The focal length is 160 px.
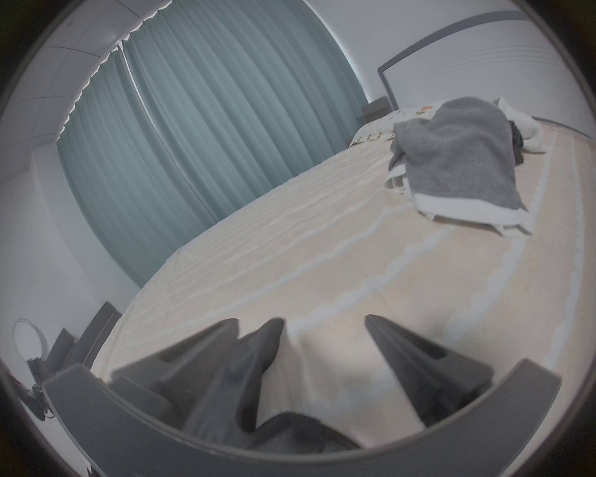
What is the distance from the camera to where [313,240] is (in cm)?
25.6

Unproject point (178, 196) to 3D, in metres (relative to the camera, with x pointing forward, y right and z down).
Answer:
(1.237, -1.099, -0.382)

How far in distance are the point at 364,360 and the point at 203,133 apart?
1.563 meters

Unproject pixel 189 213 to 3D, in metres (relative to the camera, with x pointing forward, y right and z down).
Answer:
(1.322, -1.019, -0.234)

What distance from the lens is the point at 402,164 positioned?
0.220m

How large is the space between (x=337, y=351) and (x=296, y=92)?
60.72 inches

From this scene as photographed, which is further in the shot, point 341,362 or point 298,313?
point 298,313

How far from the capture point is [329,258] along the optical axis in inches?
7.84

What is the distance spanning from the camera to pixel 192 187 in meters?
1.222

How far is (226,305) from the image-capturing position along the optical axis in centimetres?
22.2

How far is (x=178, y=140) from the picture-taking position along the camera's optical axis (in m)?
1.021

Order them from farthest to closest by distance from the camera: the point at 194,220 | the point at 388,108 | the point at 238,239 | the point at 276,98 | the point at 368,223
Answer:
the point at 194,220, the point at 276,98, the point at 388,108, the point at 238,239, the point at 368,223

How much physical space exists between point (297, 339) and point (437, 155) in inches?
9.56

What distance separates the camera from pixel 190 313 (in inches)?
9.79

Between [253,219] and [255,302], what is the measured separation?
43.1 cm

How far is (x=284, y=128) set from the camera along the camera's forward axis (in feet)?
3.722

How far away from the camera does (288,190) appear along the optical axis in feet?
2.367

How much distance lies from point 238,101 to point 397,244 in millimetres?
1468

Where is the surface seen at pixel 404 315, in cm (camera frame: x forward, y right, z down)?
(10.1, 8.1, 5.8)

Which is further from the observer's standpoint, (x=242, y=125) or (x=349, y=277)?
(x=242, y=125)

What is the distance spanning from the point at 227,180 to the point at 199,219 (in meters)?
0.464

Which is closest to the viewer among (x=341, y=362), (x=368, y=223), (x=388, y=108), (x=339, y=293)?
(x=341, y=362)

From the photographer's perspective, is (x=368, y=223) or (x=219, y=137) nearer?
(x=368, y=223)
